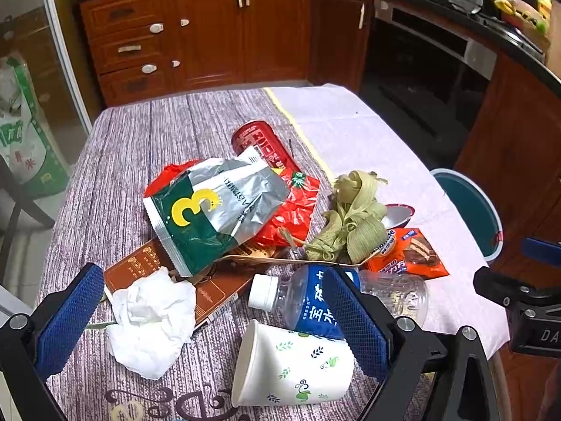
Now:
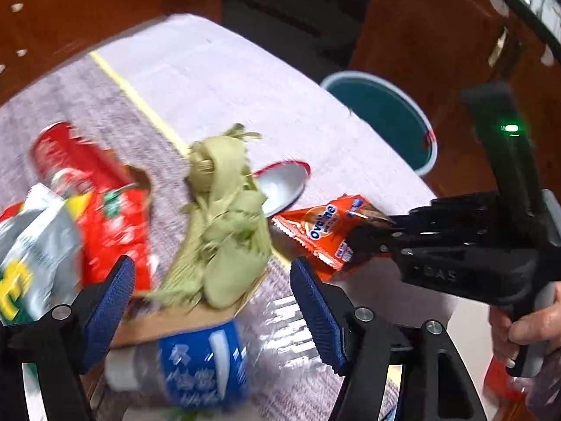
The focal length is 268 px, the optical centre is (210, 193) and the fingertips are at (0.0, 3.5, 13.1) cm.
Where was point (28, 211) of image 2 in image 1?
[238, 160]
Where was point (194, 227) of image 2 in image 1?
[335, 221]
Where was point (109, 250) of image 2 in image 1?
[289, 206]
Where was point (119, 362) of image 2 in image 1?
[264, 282]
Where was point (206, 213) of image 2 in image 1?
[343, 216]
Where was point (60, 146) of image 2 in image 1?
[263, 134]
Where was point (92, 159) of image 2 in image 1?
[285, 151]
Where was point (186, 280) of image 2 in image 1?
[327, 246]
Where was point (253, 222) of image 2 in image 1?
[378, 221]
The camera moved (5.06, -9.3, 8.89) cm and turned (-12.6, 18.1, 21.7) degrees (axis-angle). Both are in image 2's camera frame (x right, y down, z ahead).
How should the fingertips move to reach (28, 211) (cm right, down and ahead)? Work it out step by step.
Same point in image 1: (238, 160)
Lens distortion: large, but it has little effect on this depth
Without the rotation = (238, 160) rotated by (12.6, -18.1, -21.7) degrees = (126, 105)
Disparity in y = 105 − 211 = -106 px
Pixels from centre = 105 − 193 = -88 px
Depth = (focal length × move down − pixels from centre × move ahead) ÷ disparity = (268 × (-9.3) − (-88) × 8.89) ÷ (-106) = (-2492.4 − (-782.32)) ÷ (-106) = -1710.08 ÷ (-106) = 16.1 cm
Right of the camera ≈ -13.1 cm
Down from the camera ≈ 1.3 cm
From the fingertips = (right, down, depth) − fingertips = (-13.1, 1.3, 16.1) − (0.0, 3.5, 13.1) = (-13.1, -2.2, 3.0) cm
Is that point where the fingertips would close? no
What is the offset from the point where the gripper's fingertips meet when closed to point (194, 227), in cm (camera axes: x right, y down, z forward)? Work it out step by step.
Same point in image 1: (335, 221)
Lens distortion: small
Without the rotation = (335, 221) rotated by (12.6, -18.1, -21.7) degrees = (236, 133)
Disparity in y = 133 − 227 = -94 px
Pixels from centre = 133 − 193 = -60 px
Depth = (focal length × move down − pixels from centre × move ahead) ÷ disparity = (268 × (-9.3) − (-60) × 8.89) ÷ (-94) = (-2492.4 − (-533.4)) ÷ (-94) = -1959 ÷ (-94) = 20.8 cm
Right of the camera = (x − centre x) × depth ÷ focal length = (194 − 210) × 20.8 ÷ 268 = -1.2 cm
Down from the camera = (y − centre y) × depth ÷ focal length = (227 − 193) × 20.8 ÷ 268 = 2.6 cm
From the fingertips = (right, down, depth) − fingertips = (-1.2, 2.6, 20.8) − (0.0, 3.5, 13.1) = (-1.2, -0.9, 7.7) cm
Is that point where the fingertips would close? no
